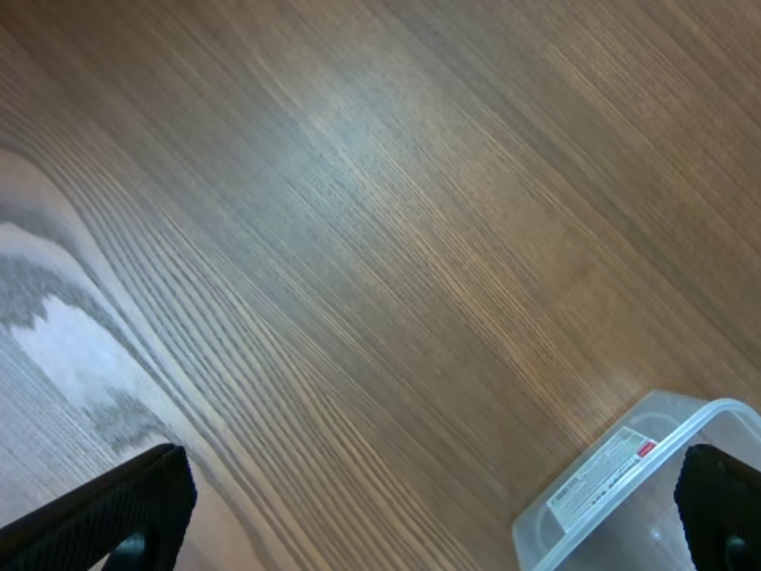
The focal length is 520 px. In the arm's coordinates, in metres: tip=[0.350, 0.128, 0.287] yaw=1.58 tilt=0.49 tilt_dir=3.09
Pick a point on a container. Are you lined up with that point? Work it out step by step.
Container: at (600, 521)
Where the gripper would land: (426, 342)
Gap right in the picture ≈ 0.102 m
Gap up in the picture ≈ -0.096 m
Picture right, in the arm's axes = (cos(yaw), sin(yaw)) = (cos(1.58), sin(1.58)) = (-0.009, 1.000)
Picture up, in the arm's axes = (-sin(yaw), cos(yaw)) = (-1.000, -0.009)
Move = gap right · picture right + gap up · picture up = 0.102 · (-0.009, 1.000) + (-0.096) · (-1.000, -0.009) = (0.095, 0.103) m
New position = tip + move = (0.350, 0.128) + (0.095, 0.103) = (0.445, 0.231) m
Distance to move = √(0.095² + 0.103²) = 0.140 m
Lined up (within 0.02 m)? 0.140 ≥ 0.02, so no
